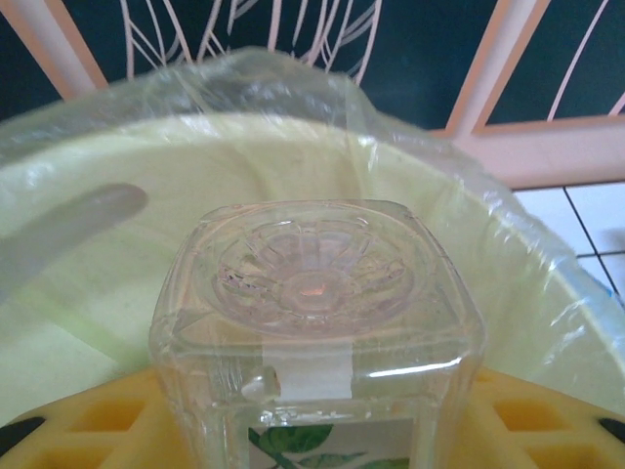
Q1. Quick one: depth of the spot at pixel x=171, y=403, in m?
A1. It's 0.068 meters away.

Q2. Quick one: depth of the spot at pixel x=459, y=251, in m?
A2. It's 0.156 meters away.

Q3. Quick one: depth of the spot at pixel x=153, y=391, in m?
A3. It's 0.073 meters away.

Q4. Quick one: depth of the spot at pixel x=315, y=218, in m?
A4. It's 0.095 meters away.

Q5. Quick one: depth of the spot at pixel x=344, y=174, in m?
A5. It's 0.168 meters away.

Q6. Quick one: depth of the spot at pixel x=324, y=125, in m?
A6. It's 0.153 meters away.

